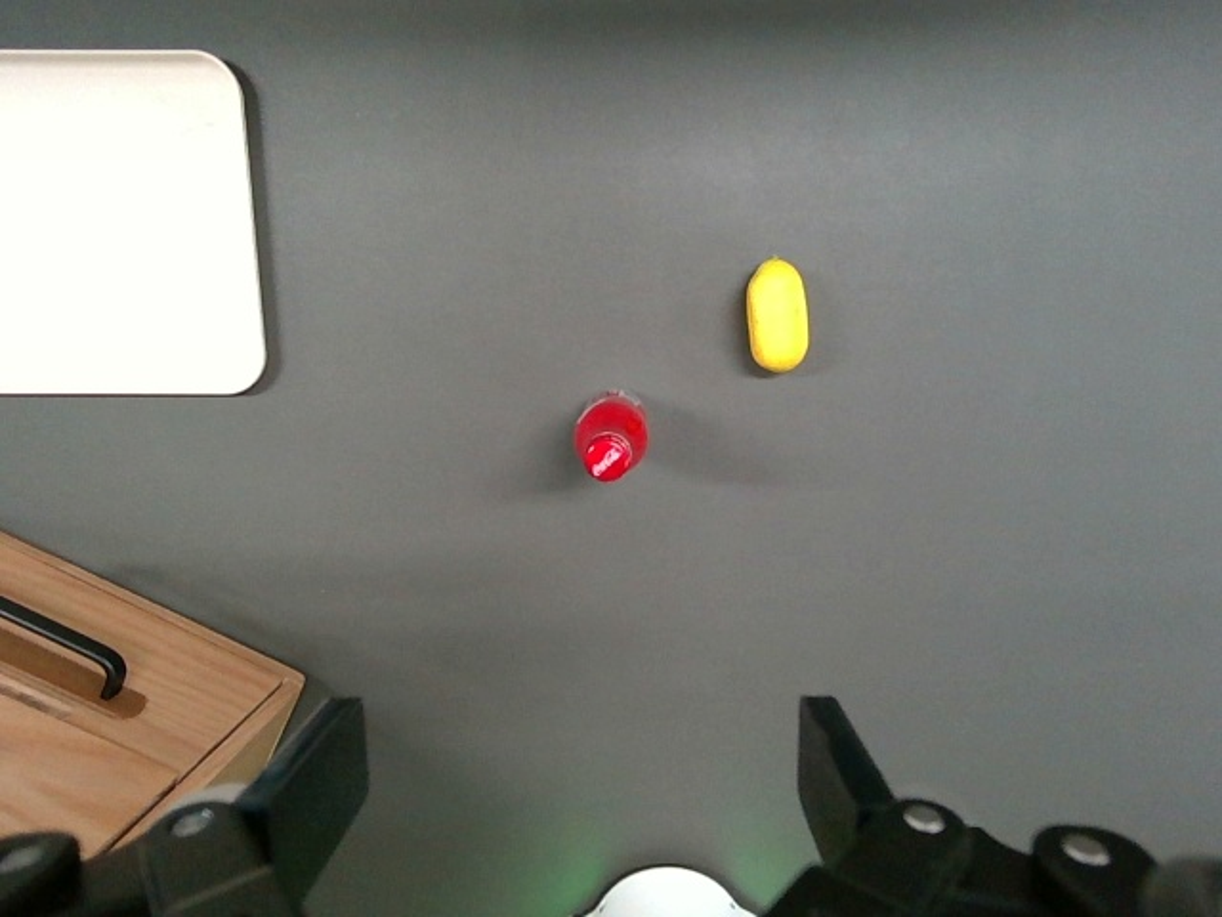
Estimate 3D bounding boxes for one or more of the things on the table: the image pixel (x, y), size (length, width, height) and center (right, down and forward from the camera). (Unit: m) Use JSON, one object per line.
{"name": "red bottle", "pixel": [611, 434], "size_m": [0.052, 0.046, 0.144], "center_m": [0.002, -0.022, 0.553]}

